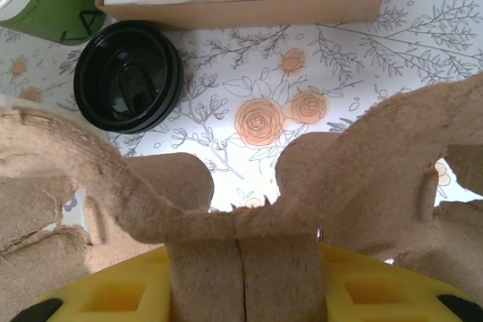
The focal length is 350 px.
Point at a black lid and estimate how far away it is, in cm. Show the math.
Pixel: (129, 72)
Edge pixels: (128, 21), (128, 132)
Span in pixels = 132 - 21 = 111 px
Physical span ≈ 8.9 cm
Depth = focal length × physical span / span in pixels = 350 × 8.9 / 111 = 28.1 cm
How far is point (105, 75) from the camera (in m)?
0.295
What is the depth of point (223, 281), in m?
0.062
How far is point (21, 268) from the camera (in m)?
0.108
